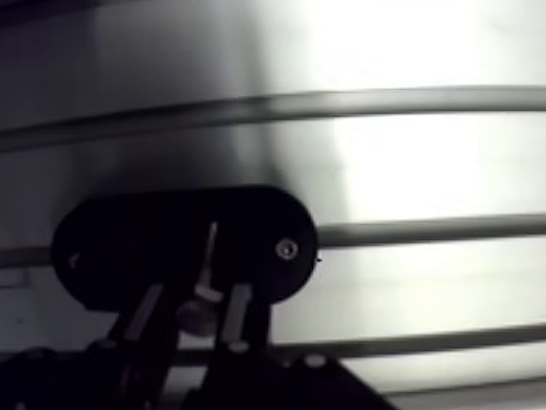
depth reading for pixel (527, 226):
215 mm.
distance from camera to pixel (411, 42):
193 mm.
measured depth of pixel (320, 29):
194 mm.
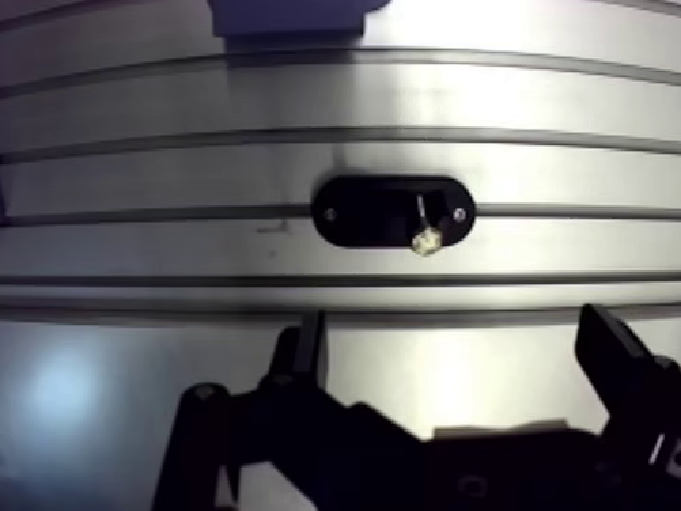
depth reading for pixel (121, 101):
316 mm.
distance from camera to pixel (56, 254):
358 mm.
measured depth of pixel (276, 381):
123 mm.
